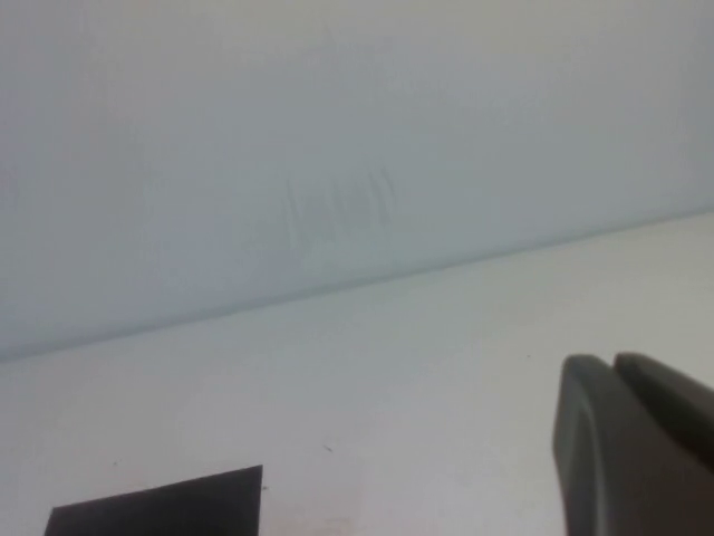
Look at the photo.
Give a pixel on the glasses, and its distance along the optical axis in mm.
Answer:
No glasses visible.
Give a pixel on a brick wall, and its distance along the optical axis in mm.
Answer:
Brick wall not found.
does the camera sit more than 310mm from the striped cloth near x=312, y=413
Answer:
Striped cloth not visible.
